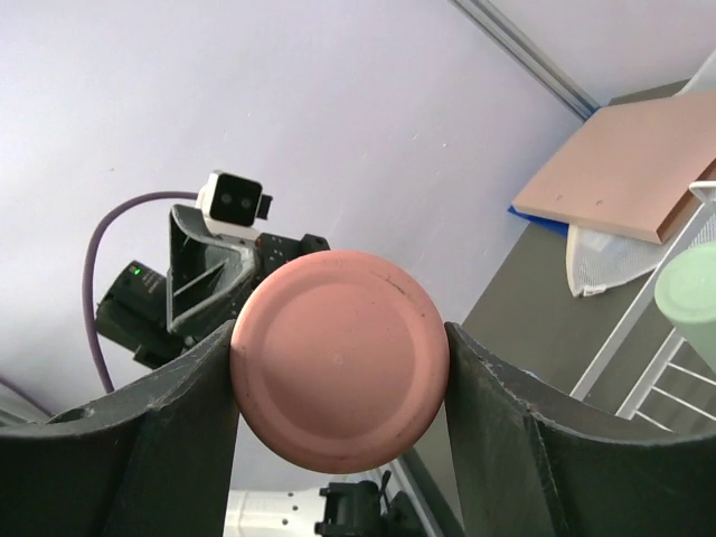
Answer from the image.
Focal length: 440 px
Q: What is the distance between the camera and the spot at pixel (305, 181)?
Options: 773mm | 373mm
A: 773mm
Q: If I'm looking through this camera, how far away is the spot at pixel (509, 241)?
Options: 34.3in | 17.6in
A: 34.3in
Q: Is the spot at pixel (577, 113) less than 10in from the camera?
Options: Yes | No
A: No
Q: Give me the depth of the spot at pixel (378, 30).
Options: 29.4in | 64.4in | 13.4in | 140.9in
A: 29.4in
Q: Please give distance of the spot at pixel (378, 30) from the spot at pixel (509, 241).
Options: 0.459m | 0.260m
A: 0.459m
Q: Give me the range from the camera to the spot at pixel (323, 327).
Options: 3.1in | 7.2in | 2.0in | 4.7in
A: 4.7in
